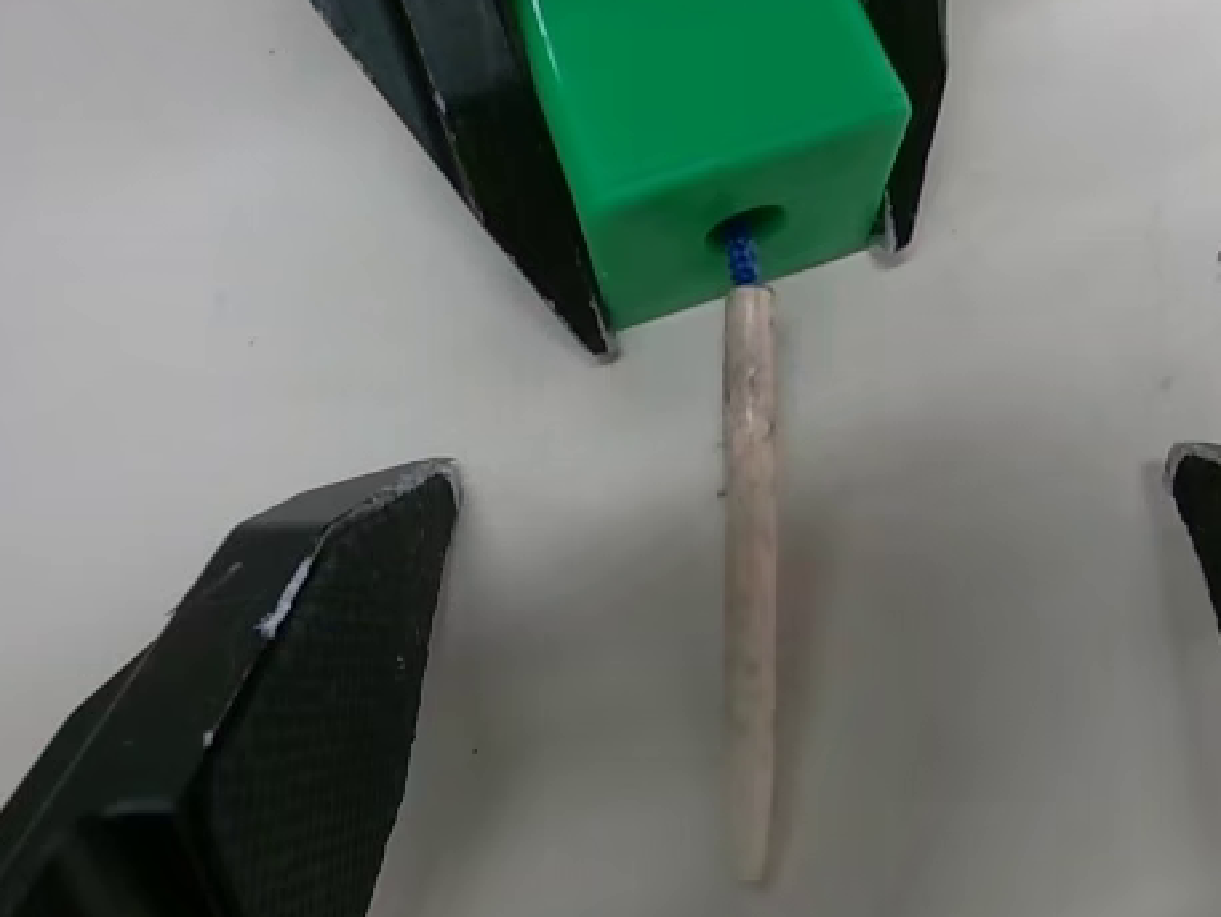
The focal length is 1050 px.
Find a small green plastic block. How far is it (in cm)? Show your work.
Location: (718, 83)
Endpoints: (553, 131), (870, 29)
Size in the image = √((870 − 553)² + (131 − 29)²) = 333 px
True size ≈ 2.7 cm
Distance from the camera = focal length × true size / size in the image = 1050 × 2.7 / 333 = 8.5 cm
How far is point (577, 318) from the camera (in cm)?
9.7
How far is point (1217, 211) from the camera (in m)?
0.11
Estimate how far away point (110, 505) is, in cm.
9.8
